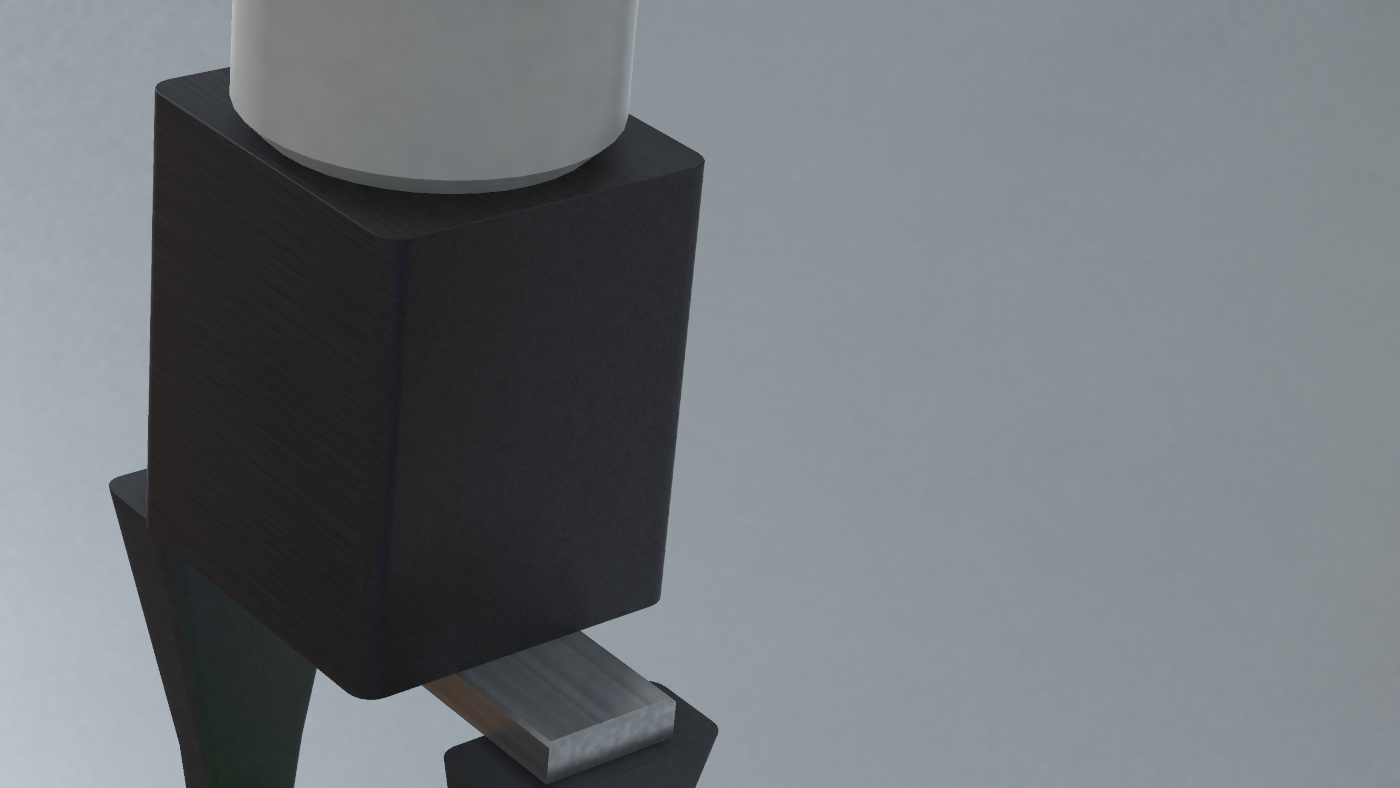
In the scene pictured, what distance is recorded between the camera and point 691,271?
39.6 centimetres

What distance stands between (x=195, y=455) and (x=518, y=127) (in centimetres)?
6.5

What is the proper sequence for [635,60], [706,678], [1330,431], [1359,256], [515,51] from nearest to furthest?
1. [515,51]
2. [706,678]
3. [1330,431]
4. [1359,256]
5. [635,60]

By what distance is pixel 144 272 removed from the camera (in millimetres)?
933

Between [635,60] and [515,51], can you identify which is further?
[635,60]

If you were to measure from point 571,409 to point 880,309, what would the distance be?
0.521m

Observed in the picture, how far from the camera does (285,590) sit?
1.303ft

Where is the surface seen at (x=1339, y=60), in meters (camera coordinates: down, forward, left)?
(-0.101, 1.025, -0.195)

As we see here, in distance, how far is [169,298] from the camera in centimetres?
40.2

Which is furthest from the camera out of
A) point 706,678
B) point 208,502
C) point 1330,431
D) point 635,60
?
point 635,60

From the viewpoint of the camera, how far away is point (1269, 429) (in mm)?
854

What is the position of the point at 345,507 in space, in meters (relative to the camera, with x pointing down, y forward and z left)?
(0.013, 0.382, 0.040)

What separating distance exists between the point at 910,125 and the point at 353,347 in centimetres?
63.6

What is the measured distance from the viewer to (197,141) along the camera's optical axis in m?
0.389

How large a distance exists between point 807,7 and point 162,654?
2.106ft

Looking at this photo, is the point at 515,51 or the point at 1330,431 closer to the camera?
the point at 515,51

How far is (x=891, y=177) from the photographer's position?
97.0cm

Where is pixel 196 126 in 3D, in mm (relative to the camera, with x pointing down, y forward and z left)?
(-31, 388, 58)

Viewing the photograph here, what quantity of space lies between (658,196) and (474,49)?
0.033 metres

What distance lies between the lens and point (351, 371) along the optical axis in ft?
1.228

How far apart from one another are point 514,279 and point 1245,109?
65.3cm

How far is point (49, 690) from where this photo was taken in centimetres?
77.4

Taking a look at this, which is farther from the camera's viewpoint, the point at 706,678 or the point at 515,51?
the point at 706,678
